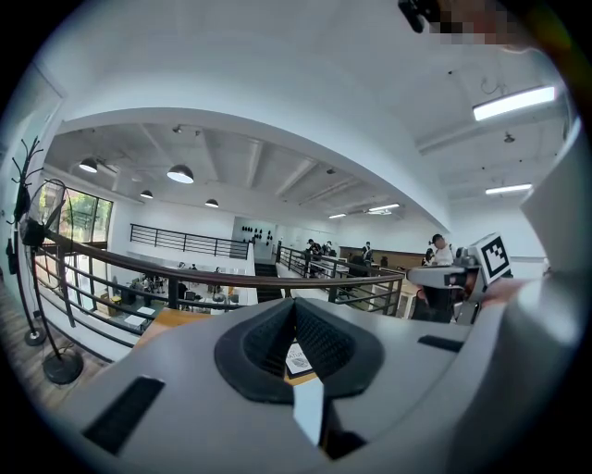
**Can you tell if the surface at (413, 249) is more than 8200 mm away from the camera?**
No.

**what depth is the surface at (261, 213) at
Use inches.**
263.5 in.

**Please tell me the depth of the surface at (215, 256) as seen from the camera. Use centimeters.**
587.0 cm.

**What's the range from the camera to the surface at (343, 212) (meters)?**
6.598 m.

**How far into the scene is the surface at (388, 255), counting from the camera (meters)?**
5.322 m.

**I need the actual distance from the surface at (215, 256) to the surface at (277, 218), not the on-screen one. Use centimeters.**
353.0 cm.

